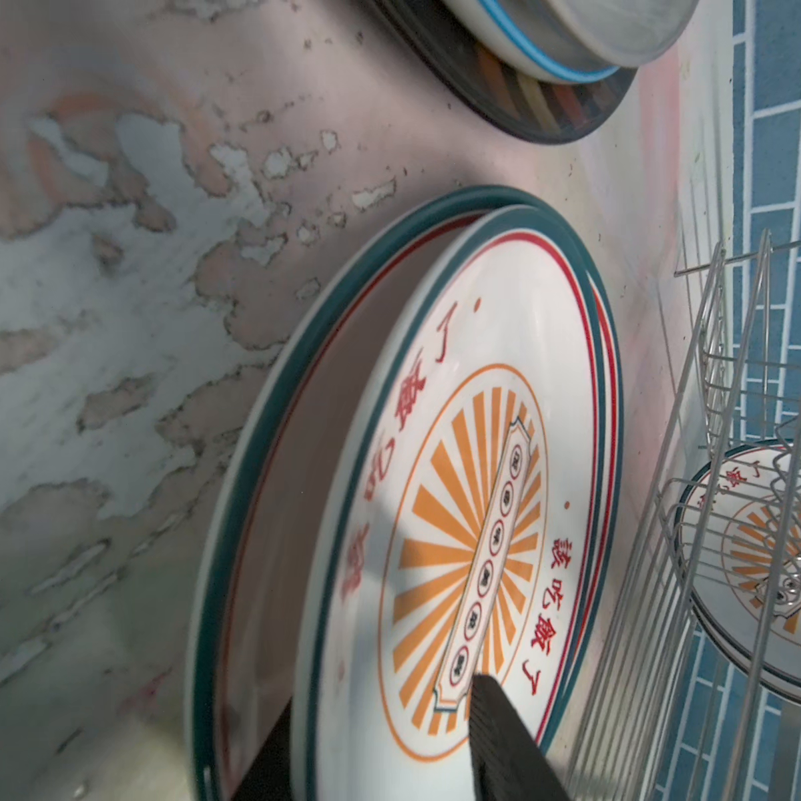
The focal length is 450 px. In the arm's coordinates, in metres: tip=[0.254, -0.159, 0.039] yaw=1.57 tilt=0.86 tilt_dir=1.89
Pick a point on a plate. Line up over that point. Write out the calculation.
Plate: pixel (459, 532)
Spot straight below the gripper: (346, 667)
Offset right in the image ≈ 0.050 m
Offset up in the image ≈ 0.014 m
Image right, in the arm's axes = (cos(yaw), sin(yaw)) = (cos(1.57), sin(1.57)) = (0.001, 1.000)
Image up, in the arm's axes = (-sin(yaw), cos(yaw)) = (-1.000, 0.001)
Move = offset right · image right + offset up · image up = 0.050 · (0.001, 1.000) + 0.014 · (-1.000, 0.001) = (-0.014, 0.050) m
Goal = tip + move = (0.254, -0.159) + (-0.014, 0.050) = (0.240, -0.109) m
Distance to move = √((-0.014)² + 0.050²) = 0.052 m
Lined up to begin with (within 0.02 m)? 0.052 ≥ 0.02, so no
